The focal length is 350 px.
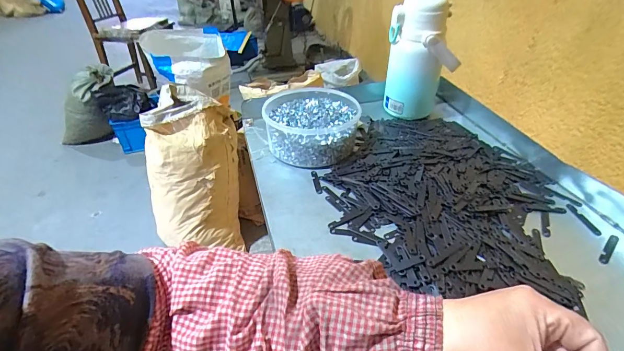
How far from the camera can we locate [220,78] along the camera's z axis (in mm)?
1507

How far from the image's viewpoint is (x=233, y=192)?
4.291 feet

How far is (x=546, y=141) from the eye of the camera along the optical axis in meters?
1.37

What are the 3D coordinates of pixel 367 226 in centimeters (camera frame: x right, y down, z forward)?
(6.7, 6.2, 42.0)

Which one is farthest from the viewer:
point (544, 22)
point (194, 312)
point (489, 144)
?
point (544, 22)

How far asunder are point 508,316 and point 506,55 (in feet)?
5.24

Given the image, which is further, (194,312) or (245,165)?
(245,165)

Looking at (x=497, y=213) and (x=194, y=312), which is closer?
(x=194, y=312)

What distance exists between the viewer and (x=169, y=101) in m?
1.33

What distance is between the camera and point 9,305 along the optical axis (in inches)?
7.60

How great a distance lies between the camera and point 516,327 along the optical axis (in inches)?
8.75

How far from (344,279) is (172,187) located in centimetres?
107.2

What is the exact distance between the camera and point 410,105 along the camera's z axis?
632 millimetres

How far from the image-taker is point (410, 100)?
628mm

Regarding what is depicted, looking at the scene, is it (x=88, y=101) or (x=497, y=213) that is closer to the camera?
(x=497, y=213)

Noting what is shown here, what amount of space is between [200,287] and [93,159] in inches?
88.06

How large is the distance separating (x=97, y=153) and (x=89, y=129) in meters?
0.17

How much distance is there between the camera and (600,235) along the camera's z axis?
40.5cm

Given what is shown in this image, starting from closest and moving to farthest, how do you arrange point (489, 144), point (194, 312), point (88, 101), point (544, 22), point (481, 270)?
1. point (194, 312)
2. point (481, 270)
3. point (489, 144)
4. point (544, 22)
5. point (88, 101)

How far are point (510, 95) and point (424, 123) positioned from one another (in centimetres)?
103.9

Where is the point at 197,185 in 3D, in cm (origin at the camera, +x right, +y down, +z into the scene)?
(-39.8, 3.4, 120.6)

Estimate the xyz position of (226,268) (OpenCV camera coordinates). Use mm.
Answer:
(-70, 76, 284)

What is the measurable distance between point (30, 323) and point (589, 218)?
0.55 meters
